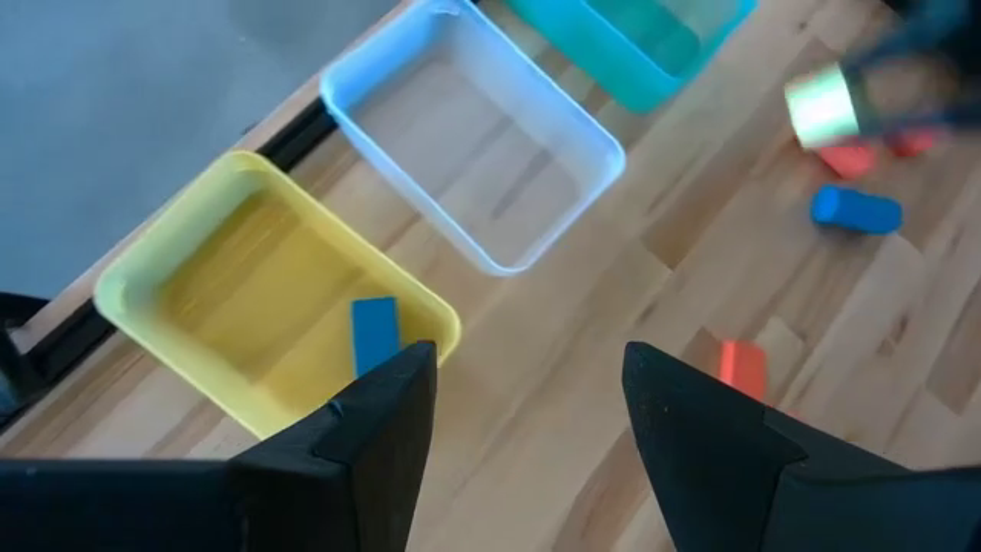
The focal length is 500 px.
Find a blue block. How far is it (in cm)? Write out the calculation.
Location: (371, 333)
Endpoints: (351, 339), (398, 334)
Apparent size = √((398 − 351)² + (339 − 334)²) = 47 px
Actual size ≈ 3.1 cm
Distance from the camera = focal length × actual size ÷ apparent size = 500 × 3.1 ÷ 47 = 33.0 cm
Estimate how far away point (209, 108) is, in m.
1.202
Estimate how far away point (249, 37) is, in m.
1.253
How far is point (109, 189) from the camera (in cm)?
113.4
